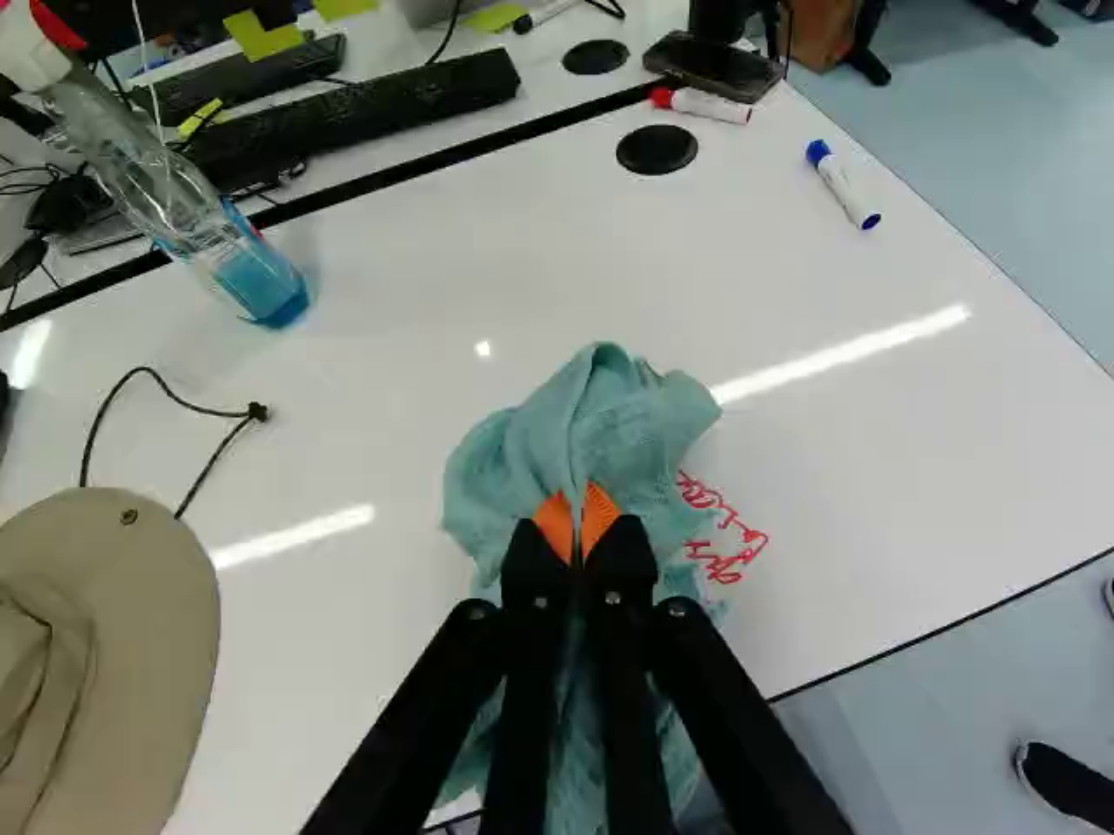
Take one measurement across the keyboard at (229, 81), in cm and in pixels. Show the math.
Physical span ≈ 30.5 cm
Edges: (158, 105), (343, 45)
Span in pixels = √((343 − 158)² + (105 − 45)²) = 194 px
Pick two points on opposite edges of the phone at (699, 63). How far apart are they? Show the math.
Physical span ≈ 16.4 cm
Edges: (649, 49), (773, 85)
Span in pixels = √((773 − 649)² + (85 − 49)²) = 129 px
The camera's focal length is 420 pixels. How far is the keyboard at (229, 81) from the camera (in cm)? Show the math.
Distance = focal length × physical span ÷ span in pixels = 420 × 30.5 ÷ 194 = 66.0 cm
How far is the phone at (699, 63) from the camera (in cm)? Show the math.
Distance = focal length × physical span ÷ span in pixels = 420 × 16.4 ÷ 129 = 53.4 cm
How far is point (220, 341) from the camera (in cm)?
41.4
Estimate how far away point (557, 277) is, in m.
0.40
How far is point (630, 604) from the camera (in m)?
0.13
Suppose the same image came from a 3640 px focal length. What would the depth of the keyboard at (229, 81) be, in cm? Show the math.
Distance = focal length × physical span ÷ span in pixels = 3640 × 30.5 ÷ 194 = 572.3 cm
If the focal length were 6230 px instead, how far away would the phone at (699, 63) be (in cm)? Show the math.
Distance = focal length × physical span ÷ span in pixels = 6230 × 16.4 ÷ 129 = 792.0 cm
